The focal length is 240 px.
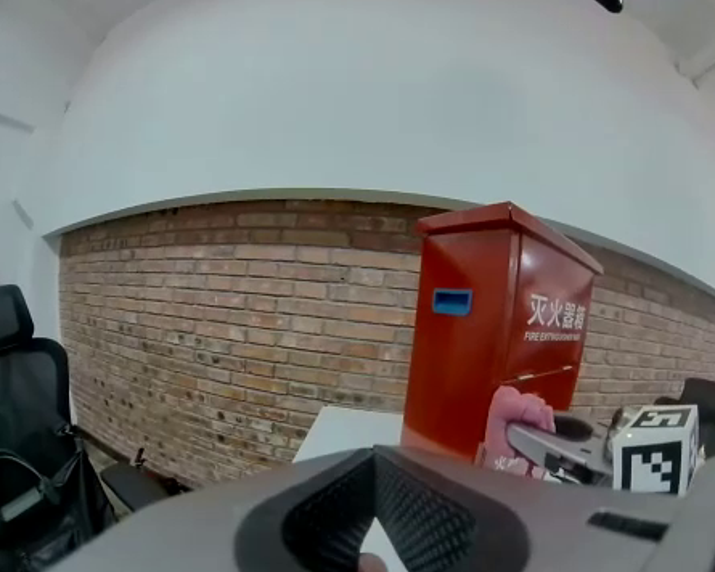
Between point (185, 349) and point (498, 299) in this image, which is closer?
point (498, 299)

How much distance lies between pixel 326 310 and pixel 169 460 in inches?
47.46

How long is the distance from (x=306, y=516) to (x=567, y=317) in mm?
467

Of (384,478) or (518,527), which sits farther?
(384,478)

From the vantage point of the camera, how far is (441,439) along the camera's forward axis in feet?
1.05

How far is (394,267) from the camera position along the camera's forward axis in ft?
2.55

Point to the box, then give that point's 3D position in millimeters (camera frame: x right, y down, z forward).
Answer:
(495, 333), at (170, 54, 267)

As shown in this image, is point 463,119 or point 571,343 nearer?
point 571,343

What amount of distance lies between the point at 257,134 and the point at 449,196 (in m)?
0.61

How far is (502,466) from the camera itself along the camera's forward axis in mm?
270

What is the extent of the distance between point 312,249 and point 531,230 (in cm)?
66.0

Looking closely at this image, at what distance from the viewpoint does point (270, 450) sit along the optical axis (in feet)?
2.66

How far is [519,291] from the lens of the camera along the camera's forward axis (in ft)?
0.90

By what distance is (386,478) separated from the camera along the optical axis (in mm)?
82

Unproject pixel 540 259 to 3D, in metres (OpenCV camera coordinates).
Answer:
(0.253, -0.045, 0.290)

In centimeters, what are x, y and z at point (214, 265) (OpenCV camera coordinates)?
(-54.0, -8.9, 86.2)

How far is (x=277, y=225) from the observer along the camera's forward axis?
0.83 metres

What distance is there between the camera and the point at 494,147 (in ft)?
2.02
